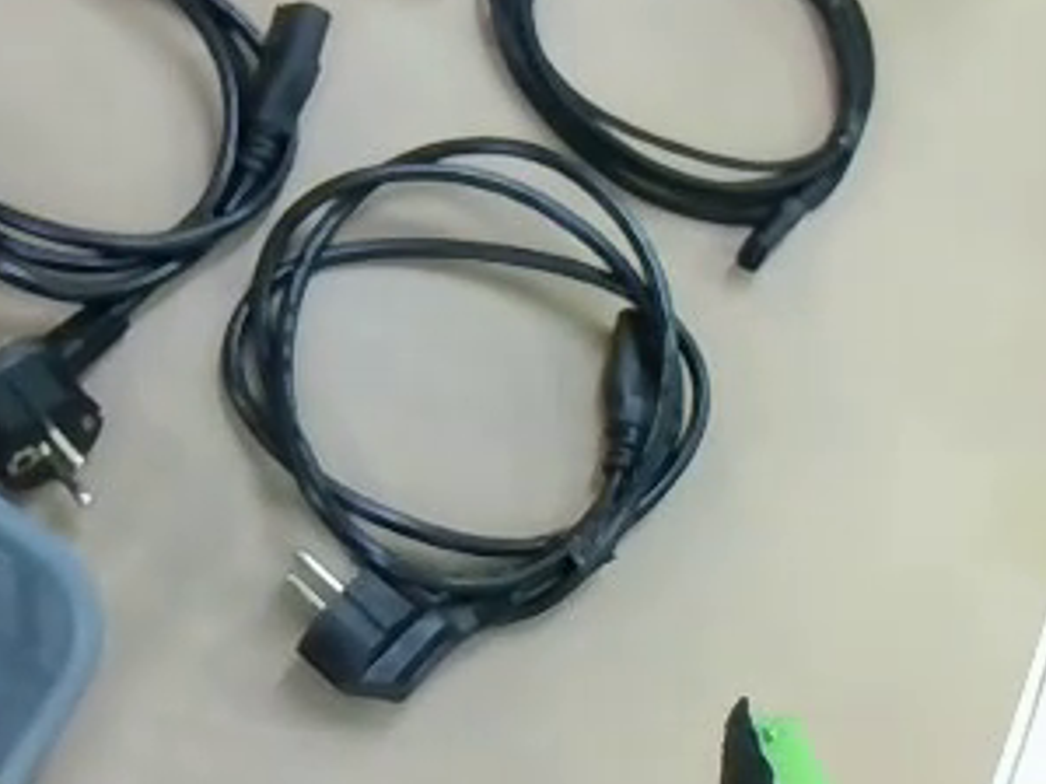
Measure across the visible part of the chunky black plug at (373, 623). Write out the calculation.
Physical span ≈ 3.4 cm
Edges: (346, 690), (390, 583)
Span in the image = sqrt((390 - 346)^2 + (690 - 583)^2) = 116 px
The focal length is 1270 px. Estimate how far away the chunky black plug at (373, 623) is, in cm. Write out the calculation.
Distance = focal length * physical span / span in the image = 1270 * 3.4 / 116 = 37.2 cm
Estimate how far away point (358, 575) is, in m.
0.374
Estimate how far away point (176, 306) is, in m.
0.411
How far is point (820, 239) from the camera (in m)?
0.477
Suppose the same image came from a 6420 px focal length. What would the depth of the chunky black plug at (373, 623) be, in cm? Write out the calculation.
Distance = focal length * physical span / span in the image = 6420 * 3.4 / 116 = 188.2 cm
